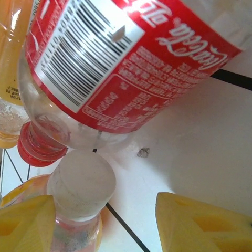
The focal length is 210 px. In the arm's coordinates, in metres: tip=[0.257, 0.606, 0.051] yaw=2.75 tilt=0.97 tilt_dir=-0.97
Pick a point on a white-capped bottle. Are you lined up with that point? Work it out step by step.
White-capped bottle: pixel (81, 184)
Where the gripper would land, going straight down: (104, 204)
Gap right in the picture ≈ -0.006 m
Gap up in the picture ≈ 0.010 m
Picture right, in the arm's axes = (cos(yaw), sin(yaw)) = (cos(2.75), sin(2.75)) = (-0.924, 0.382)
Picture up, in the arm's axes = (-sin(yaw), cos(yaw)) = (-0.382, -0.924)
Move = gap right * picture right + gap up * picture up = -0.006 * (-0.924, 0.382) + 0.010 * (-0.382, -0.924) = (0.002, -0.012) m
Target = tip + move = (0.257, 0.606) + (0.002, -0.012) = (0.259, 0.594) m
Length of the move = sqrt(0.002^2 + (-0.012)^2) = 0.012 m
Lined up (within 0.02 m)? 0.012 < 0.02, so yes
